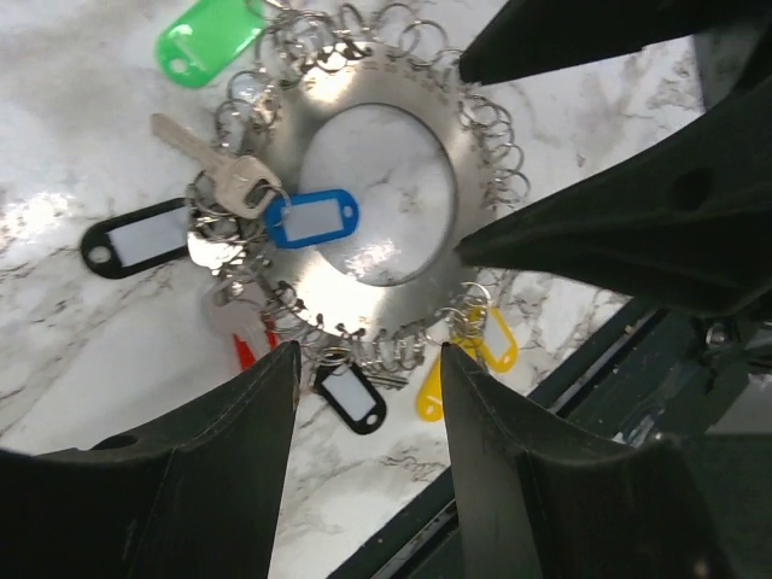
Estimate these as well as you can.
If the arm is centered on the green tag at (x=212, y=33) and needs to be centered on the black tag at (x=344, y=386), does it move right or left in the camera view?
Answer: right
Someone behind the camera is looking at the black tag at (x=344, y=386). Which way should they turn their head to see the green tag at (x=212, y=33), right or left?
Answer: left
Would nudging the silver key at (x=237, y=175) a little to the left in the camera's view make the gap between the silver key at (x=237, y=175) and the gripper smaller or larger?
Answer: larger
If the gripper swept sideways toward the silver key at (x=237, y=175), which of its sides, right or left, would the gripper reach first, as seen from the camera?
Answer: right
